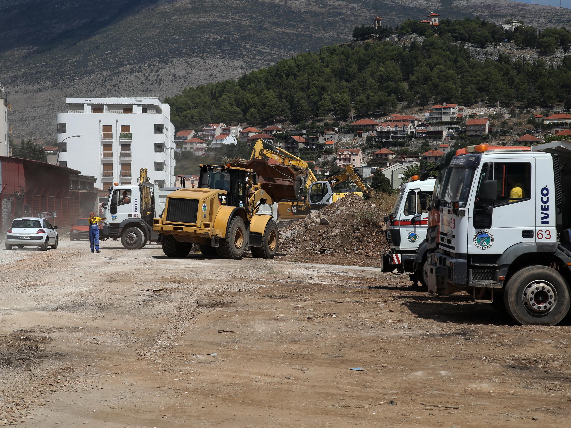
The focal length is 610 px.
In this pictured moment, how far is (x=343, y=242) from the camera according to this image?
24.8 metres

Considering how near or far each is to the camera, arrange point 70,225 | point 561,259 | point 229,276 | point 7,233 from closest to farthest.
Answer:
point 561,259
point 229,276
point 7,233
point 70,225

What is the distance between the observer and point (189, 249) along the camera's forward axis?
72.4 ft

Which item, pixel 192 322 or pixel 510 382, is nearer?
pixel 510 382

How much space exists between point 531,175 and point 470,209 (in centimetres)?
104

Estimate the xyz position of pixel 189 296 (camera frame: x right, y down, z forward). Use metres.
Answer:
(-1.94, 1.67, 12.24)

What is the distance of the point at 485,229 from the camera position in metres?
9.23

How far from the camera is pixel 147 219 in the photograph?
26752mm

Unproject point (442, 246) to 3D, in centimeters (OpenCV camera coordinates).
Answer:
(262, 54, 1019)

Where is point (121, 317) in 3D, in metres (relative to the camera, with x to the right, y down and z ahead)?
(-2.71, 1.70, 10.03)

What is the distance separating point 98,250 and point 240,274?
33.1ft

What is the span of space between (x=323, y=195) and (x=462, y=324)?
2825 cm

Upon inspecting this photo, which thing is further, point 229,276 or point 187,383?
point 229,276

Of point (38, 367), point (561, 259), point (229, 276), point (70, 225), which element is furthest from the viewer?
point (70, 225)

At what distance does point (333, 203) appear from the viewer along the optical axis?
2800 cm

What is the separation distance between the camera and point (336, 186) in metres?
64.8

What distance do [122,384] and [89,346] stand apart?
187cm

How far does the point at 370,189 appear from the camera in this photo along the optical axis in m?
35.5

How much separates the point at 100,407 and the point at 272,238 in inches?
697

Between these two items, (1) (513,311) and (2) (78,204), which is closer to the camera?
(1) (513,311)

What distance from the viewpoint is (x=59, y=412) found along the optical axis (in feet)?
17.3

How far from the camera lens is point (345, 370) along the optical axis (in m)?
6.86

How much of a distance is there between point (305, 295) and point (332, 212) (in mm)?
14472
